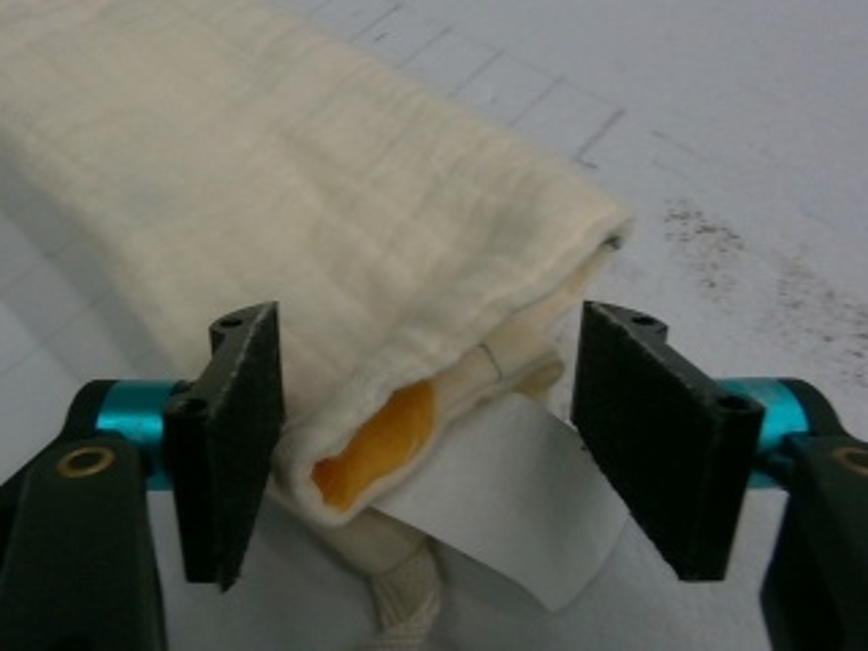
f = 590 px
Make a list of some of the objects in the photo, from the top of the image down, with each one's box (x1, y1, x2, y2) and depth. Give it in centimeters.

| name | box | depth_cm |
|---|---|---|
| orange object | [312, 380, 437, 510] | 10.0 |
| white paper | [377, 393, 627, 610] | 10.3 |

